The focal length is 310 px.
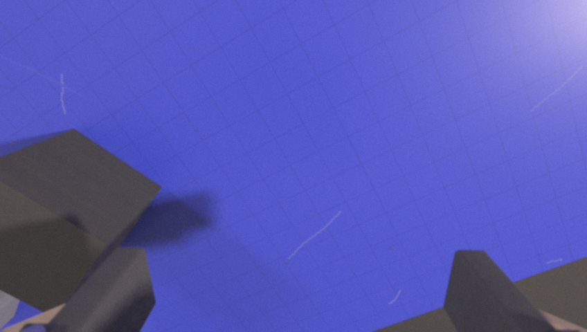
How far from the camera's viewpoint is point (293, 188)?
0.517 feet

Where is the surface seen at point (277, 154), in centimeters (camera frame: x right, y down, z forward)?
(-0.8, -0.6, 15.1)

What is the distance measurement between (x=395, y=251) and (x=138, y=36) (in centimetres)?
16.3

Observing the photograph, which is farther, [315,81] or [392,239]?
[392,239]

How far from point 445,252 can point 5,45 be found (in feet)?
0.763

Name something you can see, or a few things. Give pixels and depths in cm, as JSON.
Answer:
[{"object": "block", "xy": [64, 215], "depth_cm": 11.2}]

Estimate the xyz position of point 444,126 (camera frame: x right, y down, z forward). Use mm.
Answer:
(69, -18, 143)

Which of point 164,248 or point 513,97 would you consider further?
point 164,248

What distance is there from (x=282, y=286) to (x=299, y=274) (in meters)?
0.013

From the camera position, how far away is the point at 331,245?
6.68 inches

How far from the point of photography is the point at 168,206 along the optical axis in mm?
164

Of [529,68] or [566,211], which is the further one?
[566,211]

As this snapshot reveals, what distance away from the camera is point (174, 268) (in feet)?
0.588

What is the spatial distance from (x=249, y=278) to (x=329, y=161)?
0.084 metres

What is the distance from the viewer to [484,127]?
0.469 feet

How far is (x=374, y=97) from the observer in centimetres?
13.9

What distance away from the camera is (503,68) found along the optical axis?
5.24 inches

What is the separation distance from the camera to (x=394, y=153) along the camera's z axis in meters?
0.149
